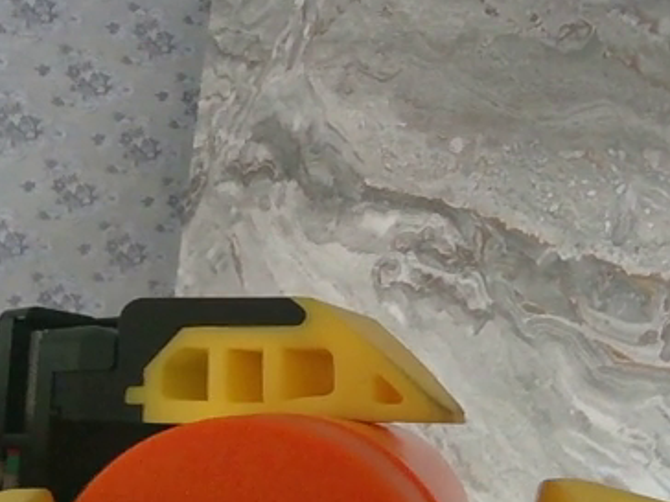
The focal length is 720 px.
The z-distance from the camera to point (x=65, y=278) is 73.4 cm.
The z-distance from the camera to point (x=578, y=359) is 37.5 cm.
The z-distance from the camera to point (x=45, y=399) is 14.9 cm.
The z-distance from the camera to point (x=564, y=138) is 39.2 cm.
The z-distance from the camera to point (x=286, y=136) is 59.9 cm.
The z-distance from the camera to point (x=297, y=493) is 7.9 cm.
